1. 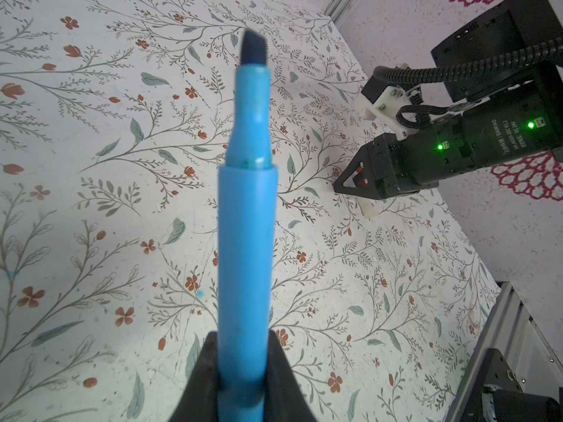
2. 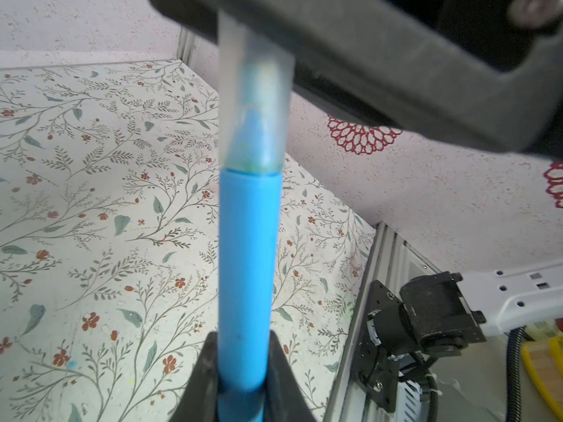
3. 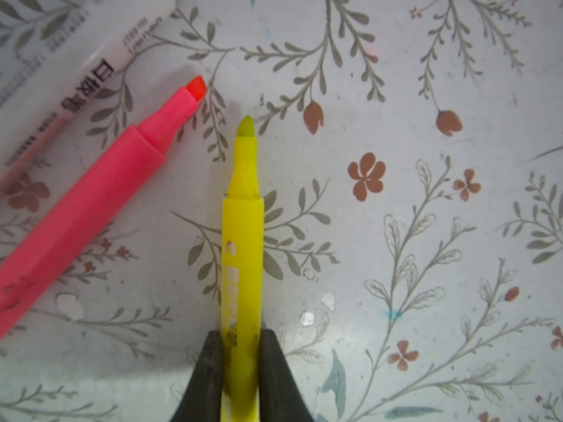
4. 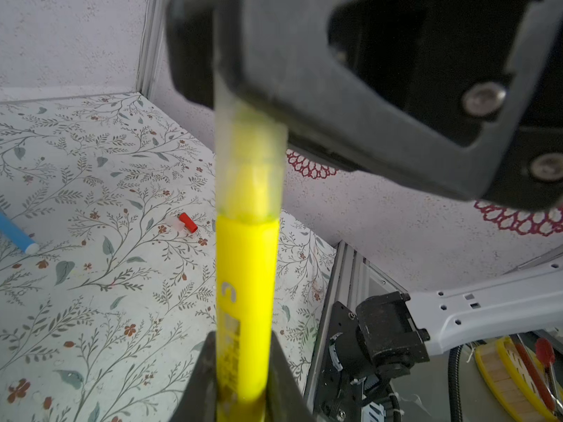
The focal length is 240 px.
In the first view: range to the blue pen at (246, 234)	6 cm
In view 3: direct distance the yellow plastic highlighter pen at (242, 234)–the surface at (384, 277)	7 cm
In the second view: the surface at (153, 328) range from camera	26 cm
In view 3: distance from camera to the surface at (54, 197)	7 cm
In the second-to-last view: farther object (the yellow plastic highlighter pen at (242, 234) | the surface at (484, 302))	the surface at (484, 302)
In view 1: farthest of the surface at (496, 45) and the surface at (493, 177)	the surface at (493, 177)
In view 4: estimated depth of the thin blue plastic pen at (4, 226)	25 cm
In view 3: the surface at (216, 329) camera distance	9 cm
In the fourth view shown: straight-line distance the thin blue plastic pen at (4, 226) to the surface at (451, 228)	80 cm
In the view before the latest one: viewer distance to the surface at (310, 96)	9 cm
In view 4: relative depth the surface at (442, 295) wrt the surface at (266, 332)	28 cm
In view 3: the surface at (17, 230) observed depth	7 cm
